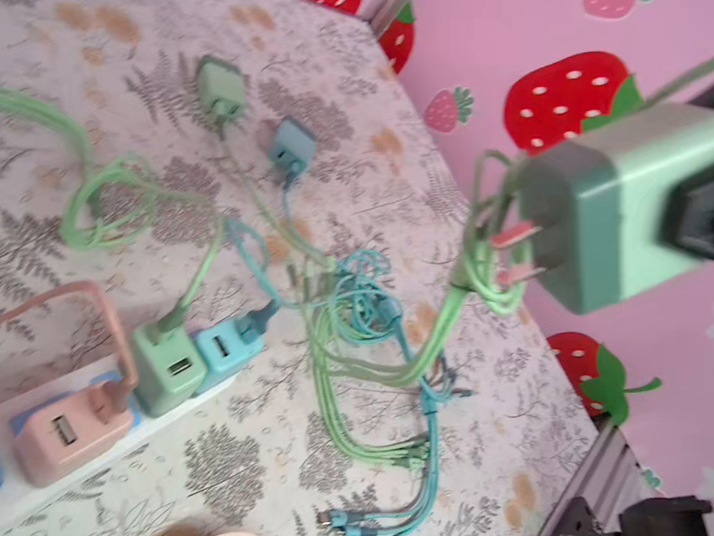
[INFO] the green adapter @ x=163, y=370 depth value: 10 in
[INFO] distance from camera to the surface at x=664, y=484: 28 in
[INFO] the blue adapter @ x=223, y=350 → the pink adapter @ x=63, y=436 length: 4 in
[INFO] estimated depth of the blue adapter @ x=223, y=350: 11 in
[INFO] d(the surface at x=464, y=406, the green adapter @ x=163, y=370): 14 in
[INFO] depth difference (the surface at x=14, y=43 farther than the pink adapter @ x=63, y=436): 7 in
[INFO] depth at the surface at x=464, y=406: 20 in
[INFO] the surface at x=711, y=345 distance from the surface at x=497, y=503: 15 in
